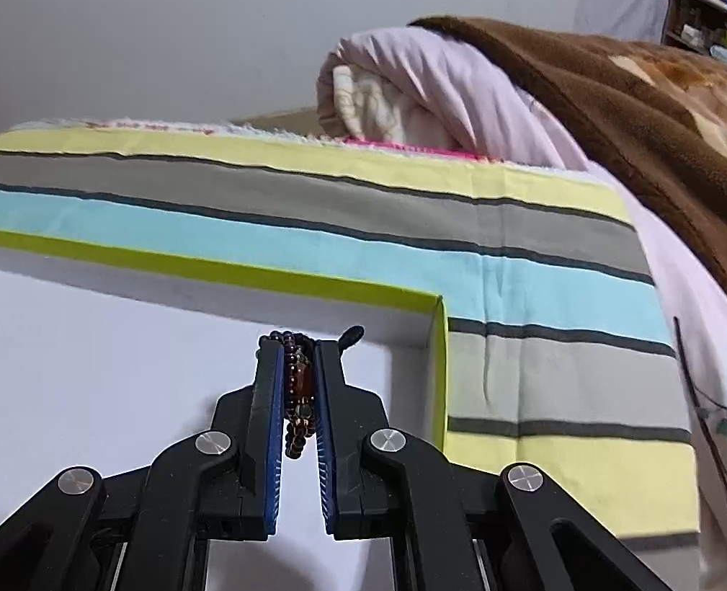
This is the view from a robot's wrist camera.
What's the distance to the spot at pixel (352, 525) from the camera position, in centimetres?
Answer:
6.8 cm or so.
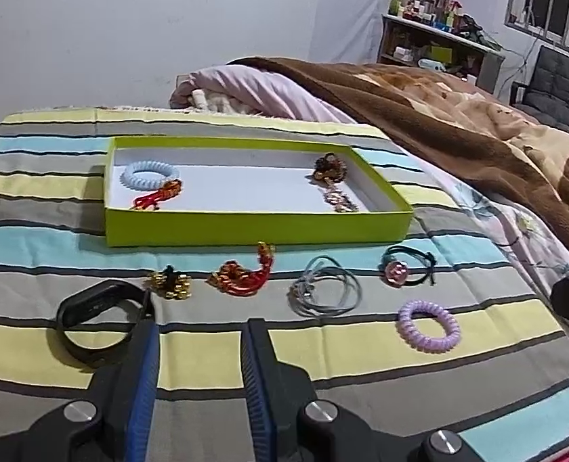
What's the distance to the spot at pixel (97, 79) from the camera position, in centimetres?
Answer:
129.9 cm or so.
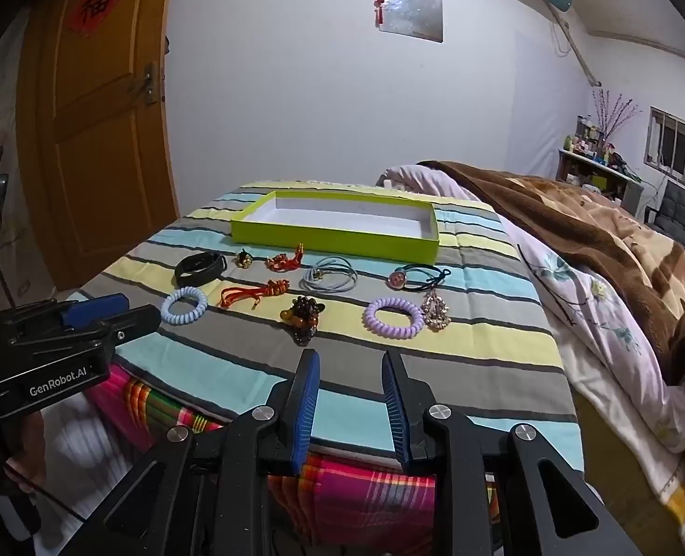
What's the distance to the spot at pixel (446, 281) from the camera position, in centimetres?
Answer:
31.2 cm or so.
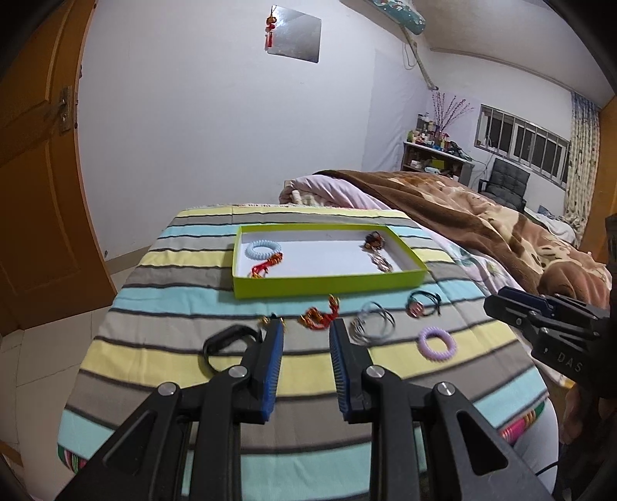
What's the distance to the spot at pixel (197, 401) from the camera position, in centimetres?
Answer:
6.5 cm or so.
